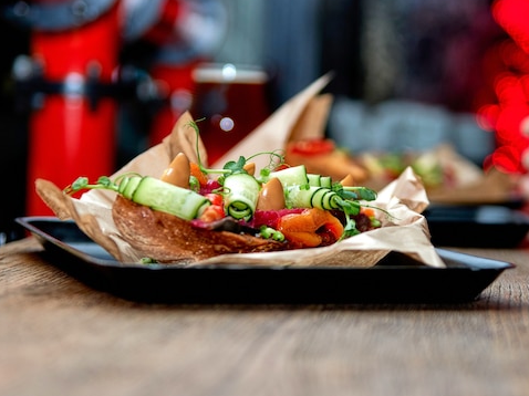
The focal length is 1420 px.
Looking at this picture, how long is the food on paper near x=234, y=209?
(1) 17.1 centimetres (2) 26.0 centimetres
1
What is the distance between the blurred background plate near x=477, y=226 and the food on paper near x=234, y=209, measured point to point?
(1) 34.8 centimetres (2) 20.4 centimetres
1
what depth is the food on paper near x=234, y=209 at
(1) 75.5 centimetres (2) 38.5 centimetres (3) 147.8 centimetres
1
